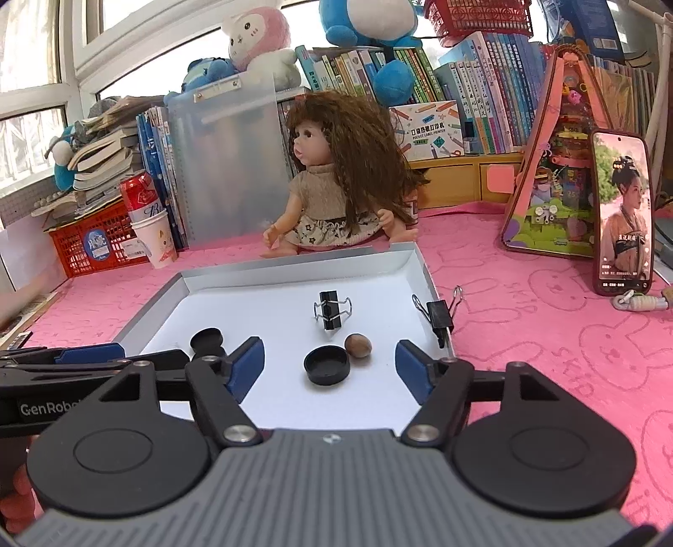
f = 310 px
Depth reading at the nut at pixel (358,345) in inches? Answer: 9.1
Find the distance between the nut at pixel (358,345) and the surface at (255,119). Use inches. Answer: 17.4
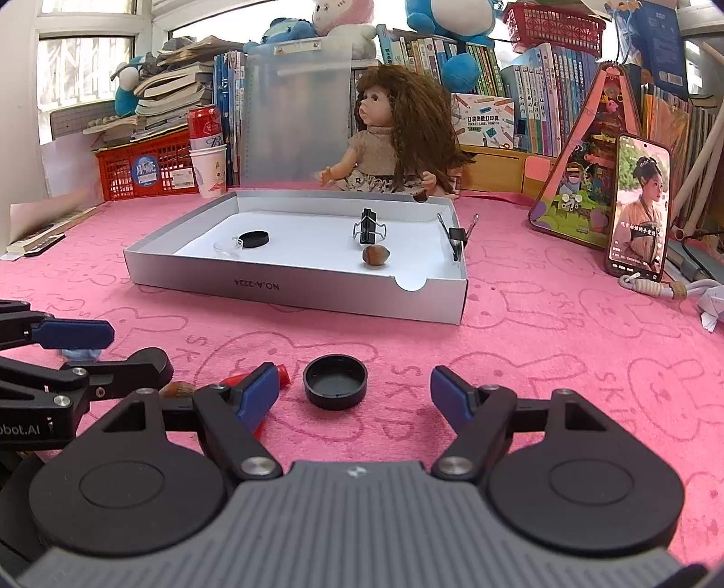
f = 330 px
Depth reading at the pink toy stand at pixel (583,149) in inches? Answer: 13.1
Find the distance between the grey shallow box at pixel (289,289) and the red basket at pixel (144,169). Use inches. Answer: 27.2
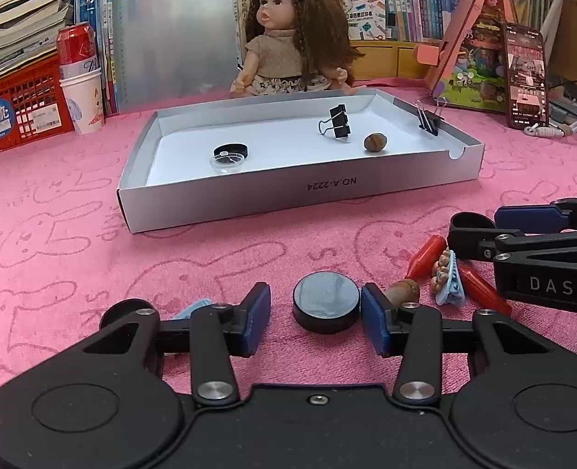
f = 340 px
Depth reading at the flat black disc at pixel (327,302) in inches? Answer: 6.3
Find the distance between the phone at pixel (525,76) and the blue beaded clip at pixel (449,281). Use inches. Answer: 17.1
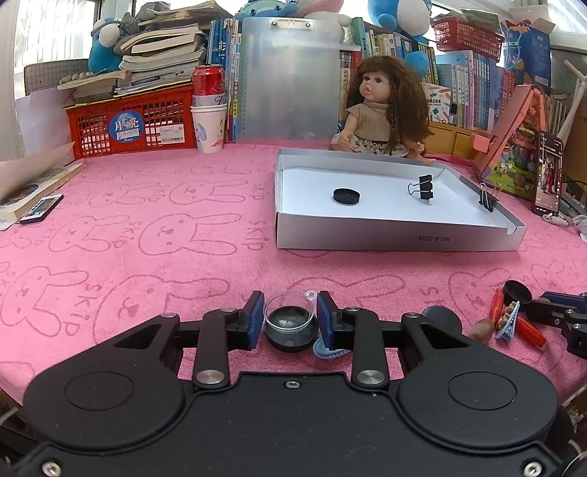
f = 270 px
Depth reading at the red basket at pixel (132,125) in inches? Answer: 21.3
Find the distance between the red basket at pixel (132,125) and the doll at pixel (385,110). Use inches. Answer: 22.6
